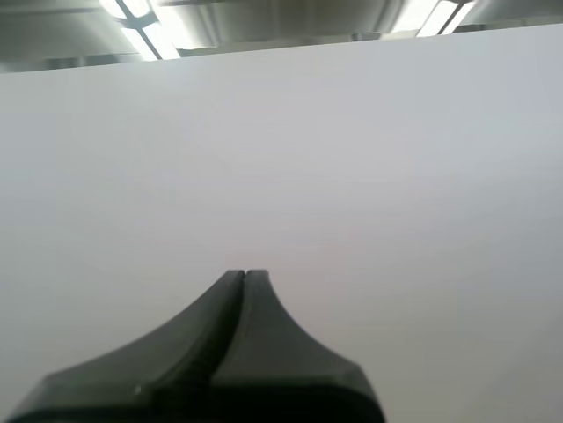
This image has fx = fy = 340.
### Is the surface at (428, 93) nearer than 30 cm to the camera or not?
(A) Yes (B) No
B

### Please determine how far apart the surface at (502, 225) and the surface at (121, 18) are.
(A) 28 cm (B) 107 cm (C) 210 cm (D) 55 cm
C

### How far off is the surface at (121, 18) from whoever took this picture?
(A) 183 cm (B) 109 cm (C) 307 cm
A

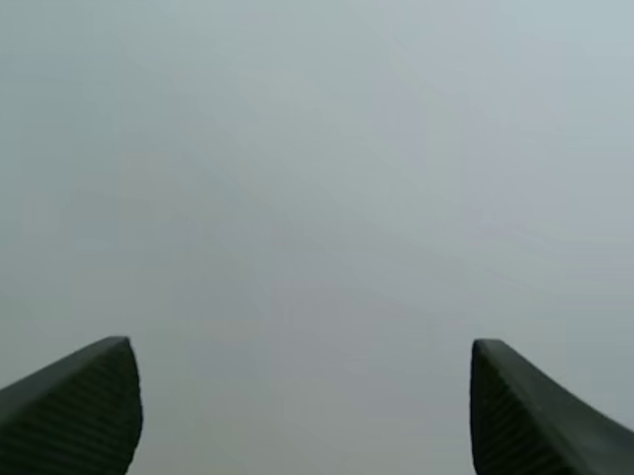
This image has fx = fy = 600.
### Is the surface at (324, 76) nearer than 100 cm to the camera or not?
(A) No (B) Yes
B

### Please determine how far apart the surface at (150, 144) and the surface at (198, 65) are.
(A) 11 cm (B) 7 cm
B

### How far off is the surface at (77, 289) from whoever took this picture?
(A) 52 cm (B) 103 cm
A

